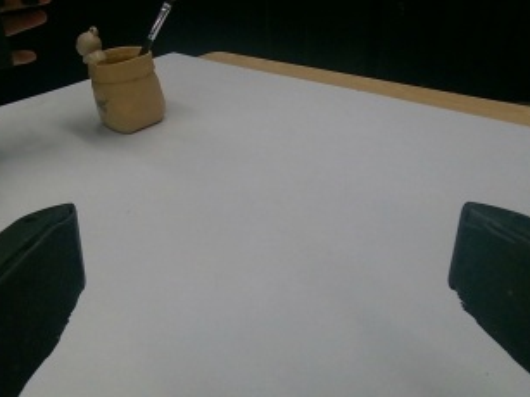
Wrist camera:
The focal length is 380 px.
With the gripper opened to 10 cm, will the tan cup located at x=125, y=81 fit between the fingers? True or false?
True
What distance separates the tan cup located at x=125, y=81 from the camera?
15.4 in
